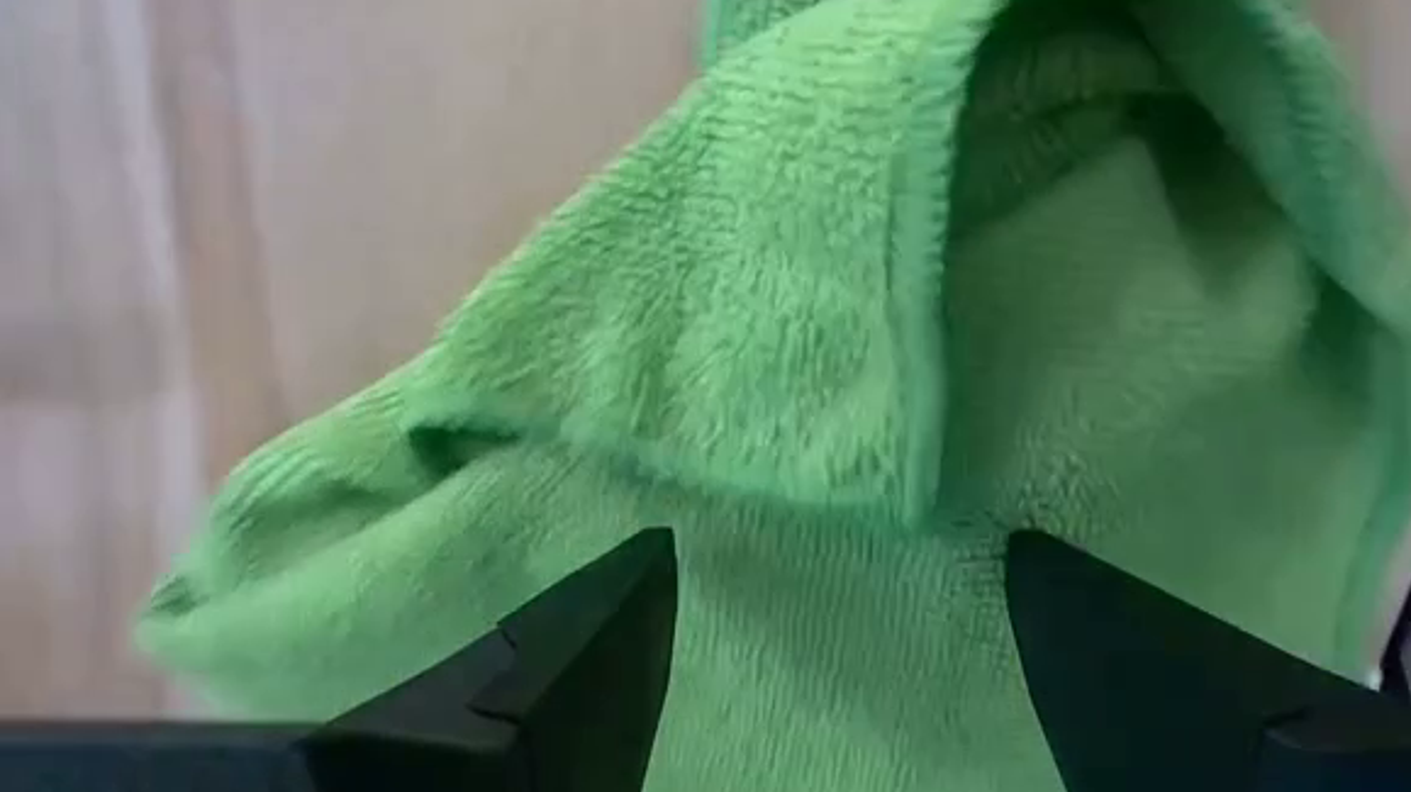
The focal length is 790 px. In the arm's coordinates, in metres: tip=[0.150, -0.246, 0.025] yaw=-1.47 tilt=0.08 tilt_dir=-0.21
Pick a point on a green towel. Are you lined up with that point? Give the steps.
Green towel: pixel (973, 405)
Going straight down, the gripper lands at: (842, 528)
Error right in the picture ≈ 0.021 m
Error up in the picture ≈ 0.018 m
Picture right, in the arm's axes = (cos(yaw), sin(yaw)) = (cos(-1.47), sin(-1.47)) = (0.101, -0.995)
Picture up, in the arm's axes = (-sin(yaw), cos(yaw)) = (0.995, 0.101)
Move = error right · picture right + error up · picture up = 0.021 · (0.101, -0.995) + 0.018 · (0.995, 0.101) = (0.020, -0.019) m
Goal = tip + move = (0.150, -0.246) + (0.020, -0.019) = (0.170, -0.265) m
Length of the move = √(0.020² + (-0.019)²) = 0.028 m
Lined up (within 0.02 m)? 0.028 ≥ 0.02, so no
